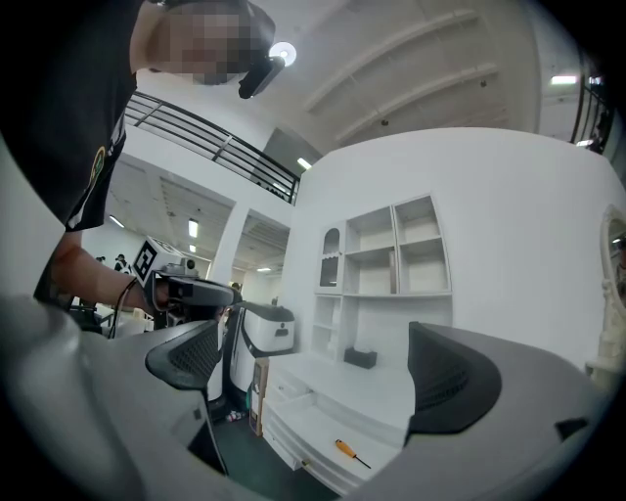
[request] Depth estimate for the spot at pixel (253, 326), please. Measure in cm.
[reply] Estimated at 122.8 cm.
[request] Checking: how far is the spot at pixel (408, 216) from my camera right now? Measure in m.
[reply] 1.073 m, roughly.
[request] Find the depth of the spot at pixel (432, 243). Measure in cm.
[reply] Somewhere near 78.9 cm.
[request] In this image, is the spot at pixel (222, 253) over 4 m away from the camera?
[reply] no
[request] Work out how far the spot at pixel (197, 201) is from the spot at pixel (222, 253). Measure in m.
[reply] Somewhere around 1.388 m.
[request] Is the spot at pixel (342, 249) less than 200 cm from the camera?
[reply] yes
